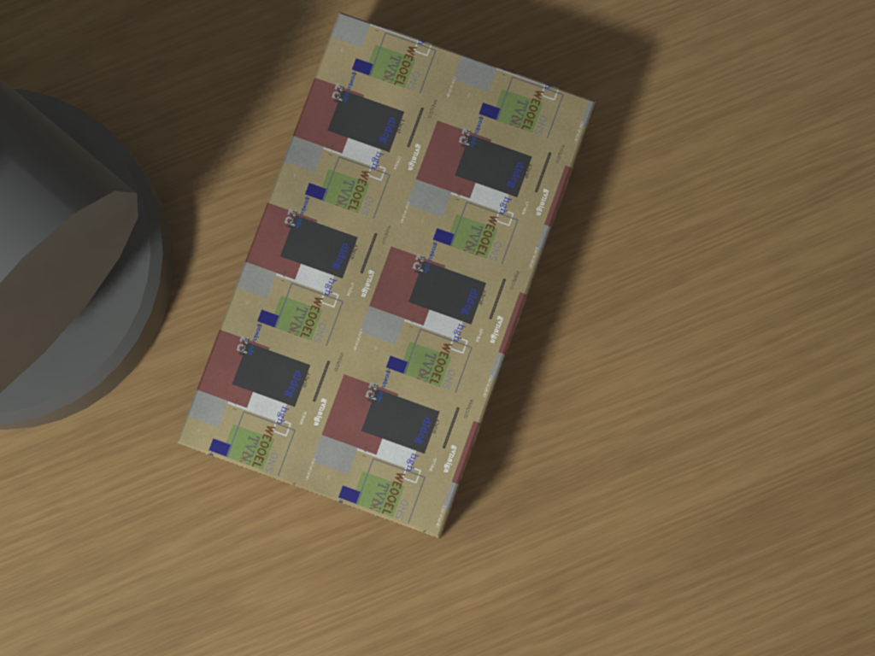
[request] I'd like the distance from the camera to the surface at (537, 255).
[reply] 66.3 cm
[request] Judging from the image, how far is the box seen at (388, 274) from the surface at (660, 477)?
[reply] 14.0 cm
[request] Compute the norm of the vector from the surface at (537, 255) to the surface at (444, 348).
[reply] 4.8 cm
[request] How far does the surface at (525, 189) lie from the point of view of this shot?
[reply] 66.6 cm
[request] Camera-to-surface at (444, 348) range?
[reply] 65.9 cm
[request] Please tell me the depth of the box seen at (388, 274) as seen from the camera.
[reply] 66.3 cm
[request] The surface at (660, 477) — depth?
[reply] 71.0 cm
